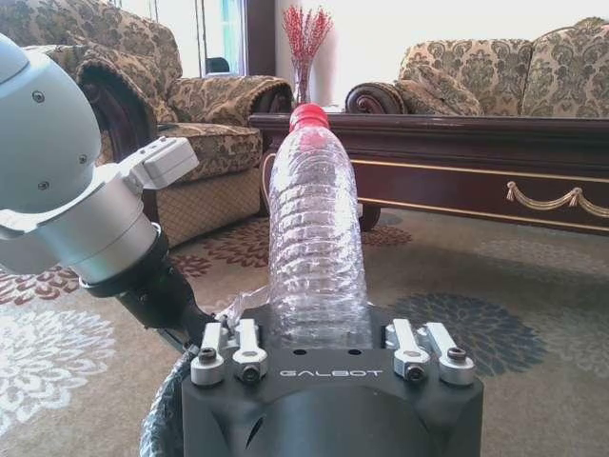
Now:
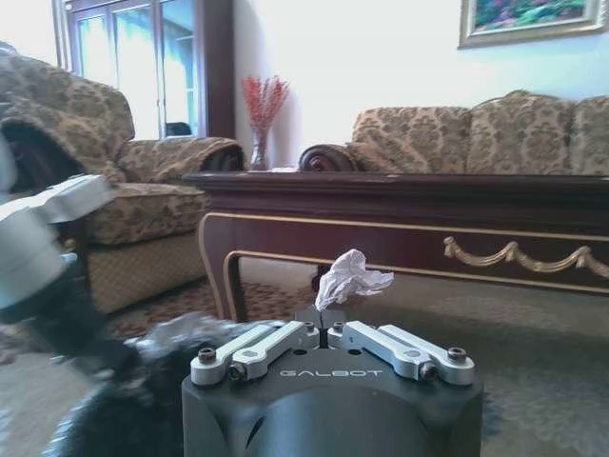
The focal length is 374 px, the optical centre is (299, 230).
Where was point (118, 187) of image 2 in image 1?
[177, 127]
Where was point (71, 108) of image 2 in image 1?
[124, 45]
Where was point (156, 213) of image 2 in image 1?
[214, 153]
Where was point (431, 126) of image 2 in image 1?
[486, 61]
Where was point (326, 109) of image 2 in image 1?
[372, 43]
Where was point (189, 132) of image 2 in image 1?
[227, 68]
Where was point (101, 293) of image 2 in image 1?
[167, 227]
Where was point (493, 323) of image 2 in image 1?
[537, 266]
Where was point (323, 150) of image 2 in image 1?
[370, 89]
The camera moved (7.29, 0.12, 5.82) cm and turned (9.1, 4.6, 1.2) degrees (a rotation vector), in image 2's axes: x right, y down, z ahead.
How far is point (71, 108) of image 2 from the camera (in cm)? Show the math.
Same point in image 1: (124, 45)
Lens distortion: small
Without the rotation = (124, 45) rotated by (-9.1, -4.6, -1.2) degrees = (95, 112)
Disparity in x = 95 - 71 = 24 px
Pixels from centre = 95 - 299 = -204 px
Depth = (focal length * move right - pixels from centre * move ahead) / disparity = (374 * 7.29 - (-204) * 5.82) / 24 = (2726.46 - (-1187.28)) / 24 = 3913.74 / 24 = 163.1 cm
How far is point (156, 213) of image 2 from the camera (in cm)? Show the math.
Same point in image 1: (214, 153)
Lens distortion: small
Without the rotation = (214, 153) rotated by (-9.1, -4.6, -1.2) degrees = (183, 215)
Disparity in x = 183 - 156 = 27 px
Pixels from centre = 183 - 299 = -116 px
Depth = (focal length * move right - pixels from centre * move ahead) / disparity = (374 * 7.29 - (-116) * 5.82) / 27 = (2726.46 - (-675.12)) / 27 = 3401.58 / 27 = 126.0 cm
